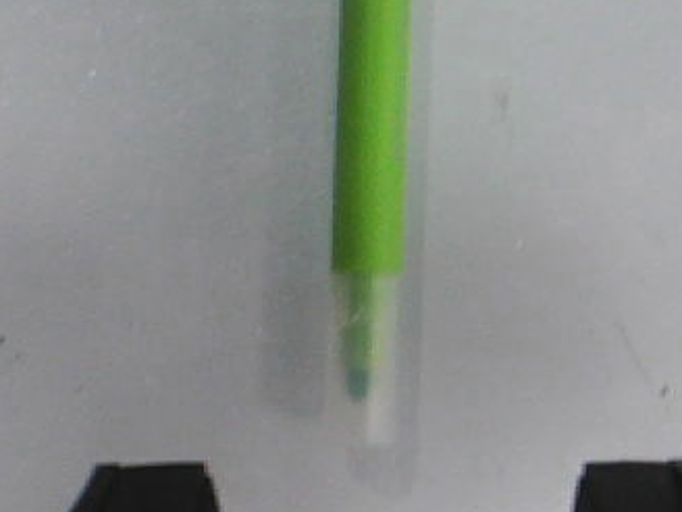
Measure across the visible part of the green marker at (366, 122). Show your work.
Real size ≈ 1.5 cm
Edges: (337, 122), (403, 124)
Size in pixels = sqrt((403 - 337)^2 + (124 - 122)^2) = 66 px
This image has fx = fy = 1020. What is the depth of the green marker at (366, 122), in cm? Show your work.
Depth = focal length * real size / size in pixels = 1020 * 1.5 / 66 = 23.2 cm
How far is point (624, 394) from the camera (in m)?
0.229
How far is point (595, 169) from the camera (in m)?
0.232
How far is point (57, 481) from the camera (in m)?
0.231
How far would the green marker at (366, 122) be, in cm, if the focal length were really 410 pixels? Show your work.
Depth = focal length * real size / size in pixels = 410 * 1.5 / 66 = 9.3 cm
